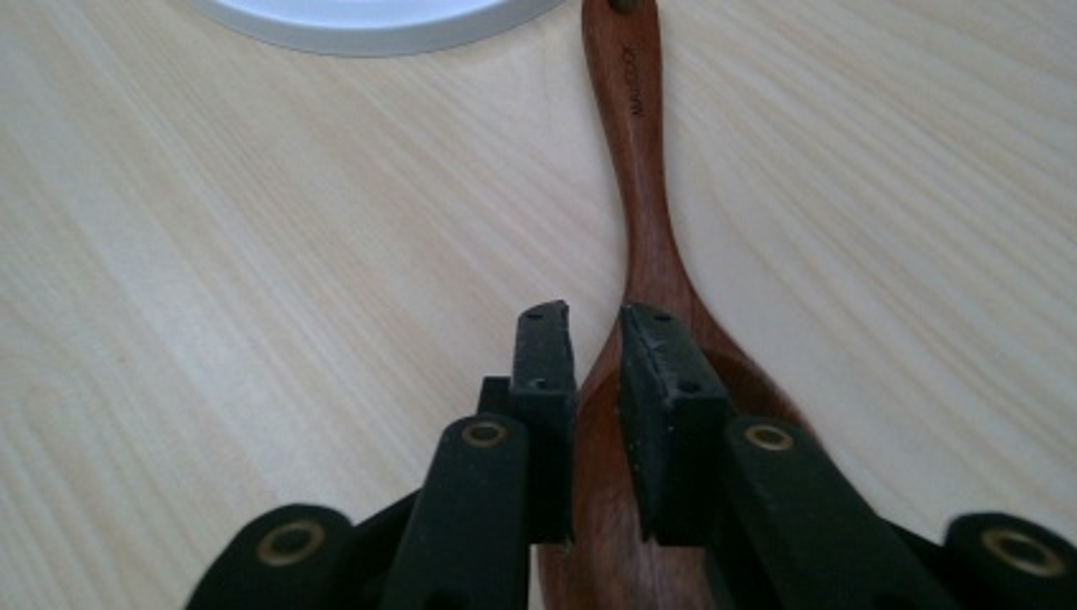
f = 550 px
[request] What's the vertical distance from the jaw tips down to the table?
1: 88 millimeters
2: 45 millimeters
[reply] 2
